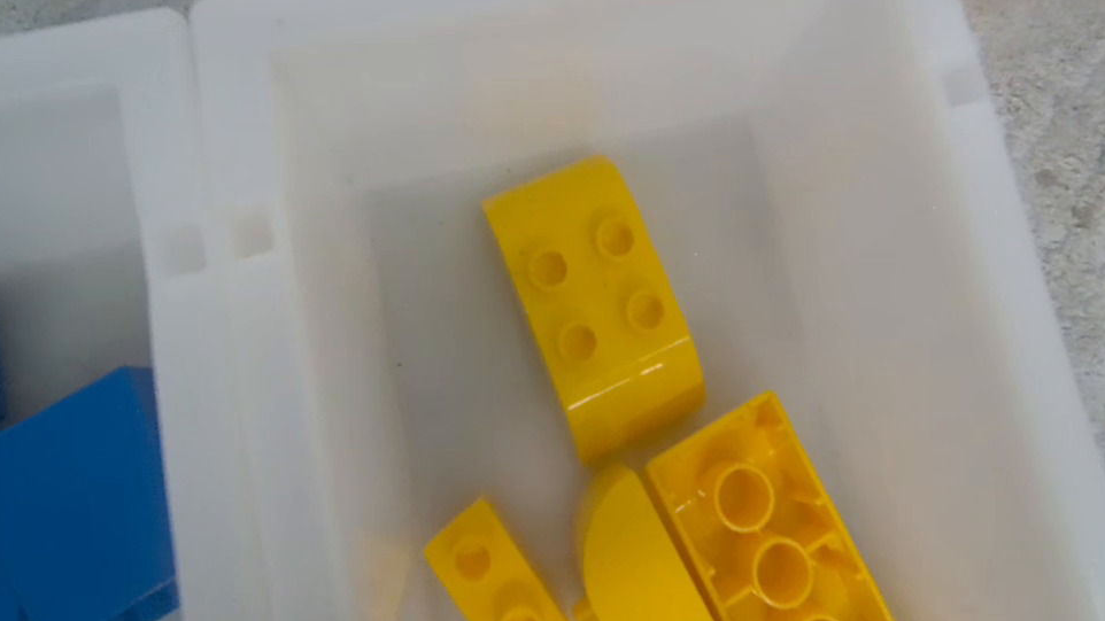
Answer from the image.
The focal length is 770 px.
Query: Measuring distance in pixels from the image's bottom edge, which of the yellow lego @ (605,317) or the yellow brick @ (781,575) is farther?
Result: The yellow lego.
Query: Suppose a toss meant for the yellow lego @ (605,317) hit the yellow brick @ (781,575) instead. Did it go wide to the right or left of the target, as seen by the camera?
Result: Right.
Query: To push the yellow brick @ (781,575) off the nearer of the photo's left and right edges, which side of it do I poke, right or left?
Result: Left.
